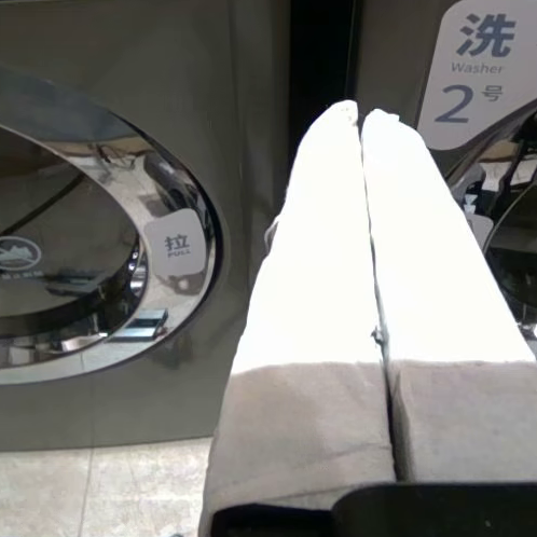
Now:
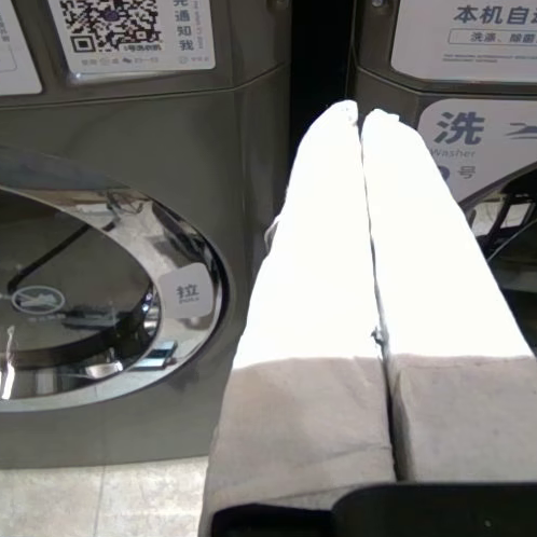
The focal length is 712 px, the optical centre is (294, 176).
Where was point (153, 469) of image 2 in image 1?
[145, 452]
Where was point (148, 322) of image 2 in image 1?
[134, 283]
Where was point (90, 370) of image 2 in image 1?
[72, 342]
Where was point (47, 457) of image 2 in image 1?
[32, 439]
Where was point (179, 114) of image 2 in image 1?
[163, 17]
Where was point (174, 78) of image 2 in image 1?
out of view
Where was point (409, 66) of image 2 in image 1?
out of view
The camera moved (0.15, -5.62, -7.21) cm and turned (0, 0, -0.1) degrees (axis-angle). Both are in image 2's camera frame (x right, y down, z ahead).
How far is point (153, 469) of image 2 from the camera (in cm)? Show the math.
In image 1: (145, 452)
Lens distortion: small
Without the rotation = (145, 452) rotated by (0, 0, 0.1) degrees = (145, 452)
Shift in y = 452 − 469 = -17 px
Pixels from centre = 452 − 176 = 276 px
Depth = (focal length × move down − pixels from centre × move ahead) / shift = (712 × (-5.62) − 276 × (-7.21)) / (-17) = (-4001.44 − (-1989.96)) / (-17) = -2011.48 / (-17) = 118.3 cm
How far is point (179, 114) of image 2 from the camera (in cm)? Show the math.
In image 1: (163, 17)
Lens distortion: small
Without the rotation = (163, 17) rotated by (0, 0, 0.1) degrees = (163, 17)
Shift in y = 17 − 114 = -97 px
Pixels from centre = 17 − 176 = -159 px
Depth = (focal length × move down − pixels from centre × move ahead) / shift = (712 × (-5.62) − (-159) × (-7.21)) / (-97) = (-4001.44 − 1146.39) / (-97) = -5147.83 / (-97) = 53.1 cm
